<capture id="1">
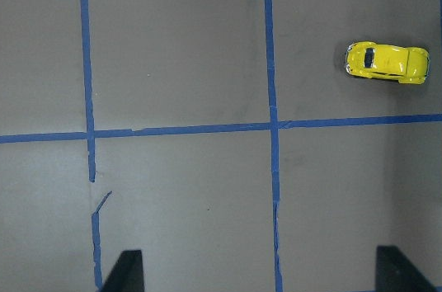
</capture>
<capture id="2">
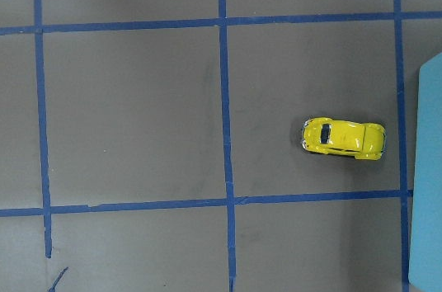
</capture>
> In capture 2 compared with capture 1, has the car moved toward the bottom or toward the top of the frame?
toward the bottom
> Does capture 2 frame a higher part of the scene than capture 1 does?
yes
